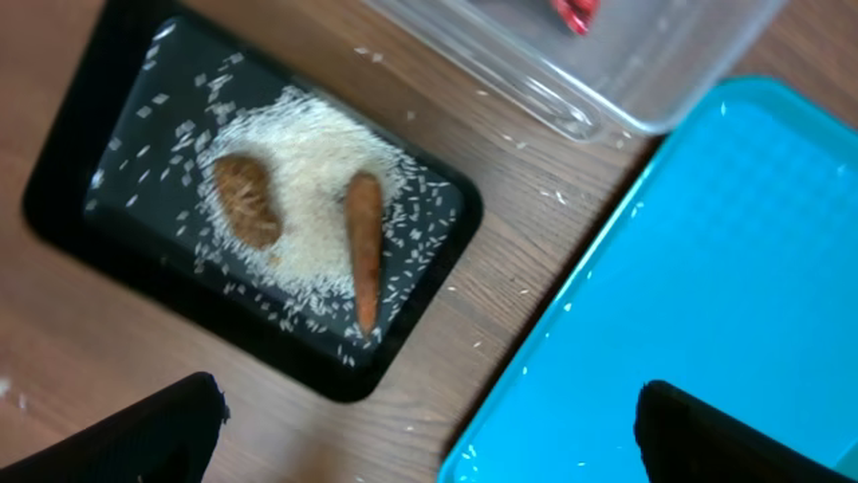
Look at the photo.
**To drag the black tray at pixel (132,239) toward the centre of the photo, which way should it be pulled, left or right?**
right

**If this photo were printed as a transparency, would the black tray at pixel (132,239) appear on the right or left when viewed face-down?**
right

